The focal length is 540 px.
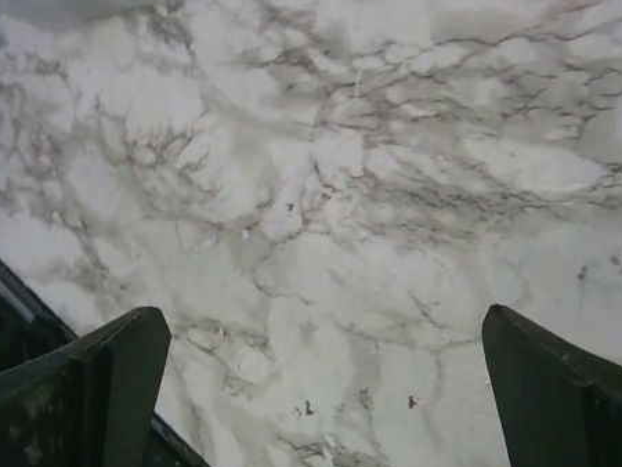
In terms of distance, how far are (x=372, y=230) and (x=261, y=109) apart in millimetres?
130

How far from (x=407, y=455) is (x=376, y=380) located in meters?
0.047

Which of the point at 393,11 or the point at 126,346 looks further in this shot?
the point at 393,11

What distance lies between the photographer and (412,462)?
314 millimetres

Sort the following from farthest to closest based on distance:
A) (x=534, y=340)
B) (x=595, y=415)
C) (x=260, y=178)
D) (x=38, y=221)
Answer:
(x=38, y=221) > (x=260, y=178) > (x=534, y=340) > (x=595, y=415)

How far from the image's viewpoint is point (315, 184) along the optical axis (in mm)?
367

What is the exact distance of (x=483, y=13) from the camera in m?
0.301

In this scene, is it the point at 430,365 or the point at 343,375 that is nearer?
the point at 430,365

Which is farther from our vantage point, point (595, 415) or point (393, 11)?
point (393, 11)

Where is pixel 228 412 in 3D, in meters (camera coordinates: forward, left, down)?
(0.407, 0.061, 0.134)

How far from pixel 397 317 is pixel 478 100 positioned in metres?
0.134

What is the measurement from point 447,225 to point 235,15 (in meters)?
0.240

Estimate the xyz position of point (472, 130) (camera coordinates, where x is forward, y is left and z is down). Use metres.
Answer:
(0.301, -0.091, -0.058)

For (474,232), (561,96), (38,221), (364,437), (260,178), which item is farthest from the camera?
(38,221)

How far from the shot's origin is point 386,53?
0.338m

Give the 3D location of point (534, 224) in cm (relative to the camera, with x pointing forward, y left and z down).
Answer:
(27.8, -11.7, -0.5)

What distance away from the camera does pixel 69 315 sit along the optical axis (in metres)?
0.547

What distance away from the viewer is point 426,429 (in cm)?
31.0

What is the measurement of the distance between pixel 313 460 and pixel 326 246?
144 millimetres

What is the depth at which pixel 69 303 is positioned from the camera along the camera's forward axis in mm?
548

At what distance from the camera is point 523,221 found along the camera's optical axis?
281 millimetres

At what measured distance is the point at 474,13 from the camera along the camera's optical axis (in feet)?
0.996

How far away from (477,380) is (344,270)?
107 millimetres
